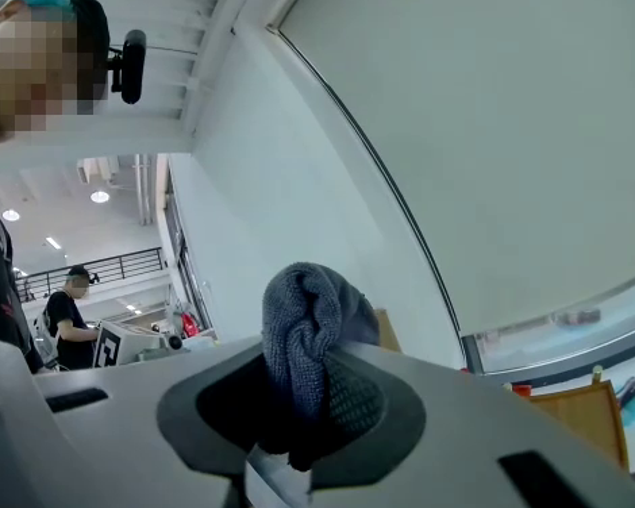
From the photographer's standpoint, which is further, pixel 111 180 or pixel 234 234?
pixel 111 180

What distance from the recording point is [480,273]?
0.582 m

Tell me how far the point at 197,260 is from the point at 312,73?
2.208m

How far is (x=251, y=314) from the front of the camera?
1.412 metres

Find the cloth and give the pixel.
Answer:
(304, 339)

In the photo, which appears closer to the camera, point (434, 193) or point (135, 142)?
point (434, 193)

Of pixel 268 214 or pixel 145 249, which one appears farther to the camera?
pixel 145 249

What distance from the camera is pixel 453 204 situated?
1.961ft

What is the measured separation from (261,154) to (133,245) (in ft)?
19.596

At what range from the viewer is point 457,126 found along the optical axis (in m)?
0.514

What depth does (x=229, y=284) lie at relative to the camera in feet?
5.247

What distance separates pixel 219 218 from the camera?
1443 millimetres

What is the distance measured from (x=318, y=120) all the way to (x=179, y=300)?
18.113 ft

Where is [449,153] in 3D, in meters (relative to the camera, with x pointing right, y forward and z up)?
(0.433, 0.560, 0.315)

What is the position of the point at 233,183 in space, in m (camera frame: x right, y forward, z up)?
(-0.534, 1.177, 0.450)

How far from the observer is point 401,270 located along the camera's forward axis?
1.892ft

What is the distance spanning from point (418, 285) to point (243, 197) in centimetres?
99.9

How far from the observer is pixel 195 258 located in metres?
2.252
